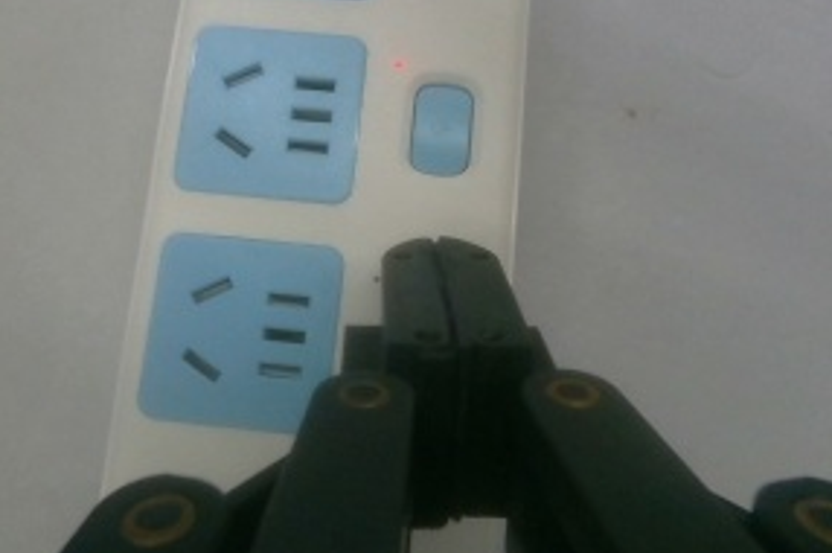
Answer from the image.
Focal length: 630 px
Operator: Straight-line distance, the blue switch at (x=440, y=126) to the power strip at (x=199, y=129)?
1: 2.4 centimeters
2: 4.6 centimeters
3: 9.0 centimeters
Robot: 2
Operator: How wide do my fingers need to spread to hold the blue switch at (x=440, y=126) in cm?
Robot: 1.1 centimeters
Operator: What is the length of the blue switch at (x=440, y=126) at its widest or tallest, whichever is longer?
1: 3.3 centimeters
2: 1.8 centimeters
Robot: 2
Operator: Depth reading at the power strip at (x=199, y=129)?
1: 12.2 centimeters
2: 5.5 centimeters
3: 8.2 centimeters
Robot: 1
